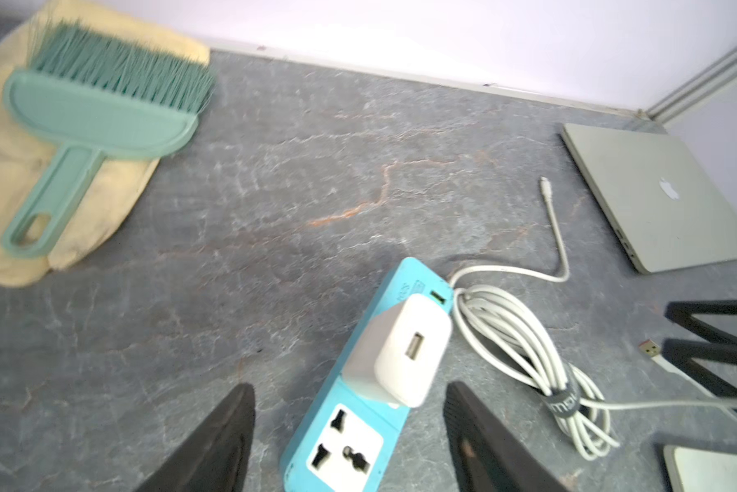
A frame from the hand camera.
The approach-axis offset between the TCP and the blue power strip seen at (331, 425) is 3.6cm.
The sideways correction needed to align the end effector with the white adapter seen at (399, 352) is 2.6cm right.
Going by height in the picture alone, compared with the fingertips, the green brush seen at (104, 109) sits higher.
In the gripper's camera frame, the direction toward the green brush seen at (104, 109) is up.
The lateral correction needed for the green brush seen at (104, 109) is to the left.
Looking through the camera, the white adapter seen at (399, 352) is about 12.7cm away.
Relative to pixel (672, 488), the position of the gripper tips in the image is higher.
